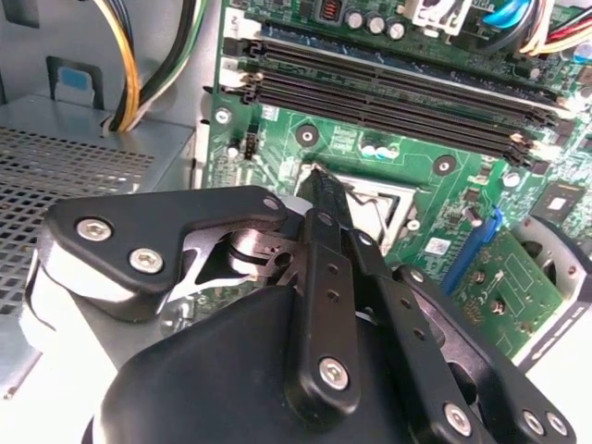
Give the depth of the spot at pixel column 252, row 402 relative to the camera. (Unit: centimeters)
6.1
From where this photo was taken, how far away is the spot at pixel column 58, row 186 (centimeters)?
13.3
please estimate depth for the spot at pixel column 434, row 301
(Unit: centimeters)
11.3
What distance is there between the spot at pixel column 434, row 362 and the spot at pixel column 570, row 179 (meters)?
0.176
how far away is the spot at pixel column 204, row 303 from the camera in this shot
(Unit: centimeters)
25.8
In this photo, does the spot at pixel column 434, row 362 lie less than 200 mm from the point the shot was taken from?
yes
